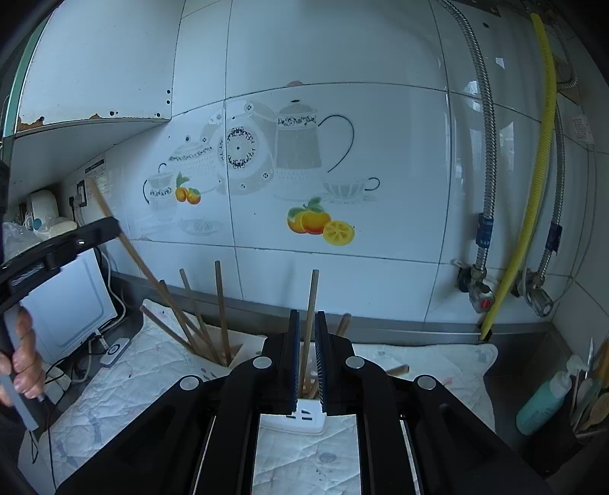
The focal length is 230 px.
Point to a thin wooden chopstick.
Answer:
[312,293]

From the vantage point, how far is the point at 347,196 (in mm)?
310

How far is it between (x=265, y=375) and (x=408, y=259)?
300 mm

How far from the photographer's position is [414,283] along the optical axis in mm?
331

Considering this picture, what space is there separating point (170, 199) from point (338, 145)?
32.6 centimetres

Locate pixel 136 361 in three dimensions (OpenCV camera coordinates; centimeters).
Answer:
(-37.0, 22.7, 38.4)

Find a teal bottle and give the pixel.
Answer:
(544, 403)

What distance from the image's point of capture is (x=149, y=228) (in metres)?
0.439

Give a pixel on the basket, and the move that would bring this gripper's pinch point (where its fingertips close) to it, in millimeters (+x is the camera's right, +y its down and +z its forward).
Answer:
(304,417), offset (0, 174, 132)

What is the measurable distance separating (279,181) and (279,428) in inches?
14.67

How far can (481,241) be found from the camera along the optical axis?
24.5cm

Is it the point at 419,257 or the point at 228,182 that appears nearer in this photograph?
the point at 419,257

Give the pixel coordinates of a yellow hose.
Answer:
[533,190]

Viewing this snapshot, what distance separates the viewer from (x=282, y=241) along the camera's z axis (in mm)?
364

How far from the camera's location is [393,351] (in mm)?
343

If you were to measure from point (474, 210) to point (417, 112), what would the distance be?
6.19 inches

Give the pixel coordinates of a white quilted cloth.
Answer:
[133, 380]

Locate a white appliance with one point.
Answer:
(72, 300)

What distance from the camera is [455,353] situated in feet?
1.028

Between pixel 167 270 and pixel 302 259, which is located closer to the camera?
pixel 302 259

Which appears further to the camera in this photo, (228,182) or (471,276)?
(228,182)

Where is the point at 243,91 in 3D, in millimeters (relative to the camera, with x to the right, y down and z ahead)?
(-92, -256, 282)

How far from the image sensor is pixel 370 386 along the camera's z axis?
0.065m
